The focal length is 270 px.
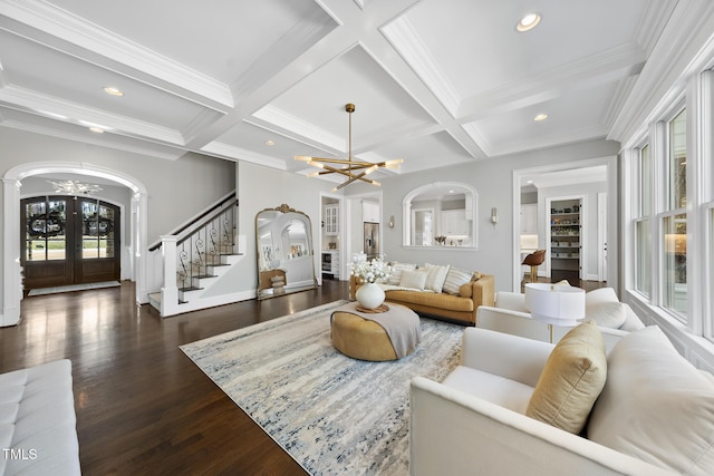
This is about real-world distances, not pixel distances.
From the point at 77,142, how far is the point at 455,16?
18.7ft

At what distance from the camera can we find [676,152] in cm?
238

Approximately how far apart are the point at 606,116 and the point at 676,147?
1486 mm

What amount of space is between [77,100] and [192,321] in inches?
125

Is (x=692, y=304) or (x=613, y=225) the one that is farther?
(x=613, y=225)

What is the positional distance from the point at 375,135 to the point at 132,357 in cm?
417

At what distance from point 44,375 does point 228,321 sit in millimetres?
2554

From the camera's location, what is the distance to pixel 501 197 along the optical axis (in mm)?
4957

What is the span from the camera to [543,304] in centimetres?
165

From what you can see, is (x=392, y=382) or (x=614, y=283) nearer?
(x=392, y=382)

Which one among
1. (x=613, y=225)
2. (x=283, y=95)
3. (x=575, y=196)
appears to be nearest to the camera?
(x=283, y=95)

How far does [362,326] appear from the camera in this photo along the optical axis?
269 centimetres

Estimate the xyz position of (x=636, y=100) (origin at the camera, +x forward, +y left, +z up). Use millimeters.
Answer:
(2699, -2840, 1395)

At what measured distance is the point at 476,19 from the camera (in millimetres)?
2047

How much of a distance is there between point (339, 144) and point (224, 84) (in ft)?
6.56

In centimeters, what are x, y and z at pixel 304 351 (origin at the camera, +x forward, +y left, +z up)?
(290, 58, -124)

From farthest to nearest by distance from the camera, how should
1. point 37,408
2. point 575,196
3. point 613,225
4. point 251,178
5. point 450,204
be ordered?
point 450,204 → point 575,196 → point 251,178 → point 613,225 → point 37,408

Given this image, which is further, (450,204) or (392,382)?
(450,204)

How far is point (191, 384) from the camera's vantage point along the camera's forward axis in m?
2.34

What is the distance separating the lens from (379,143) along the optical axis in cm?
420

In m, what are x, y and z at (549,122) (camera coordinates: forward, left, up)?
(3.82, -2.77, 1.67)

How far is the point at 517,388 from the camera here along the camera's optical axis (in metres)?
1.51

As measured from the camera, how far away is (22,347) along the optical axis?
3031 millimetres
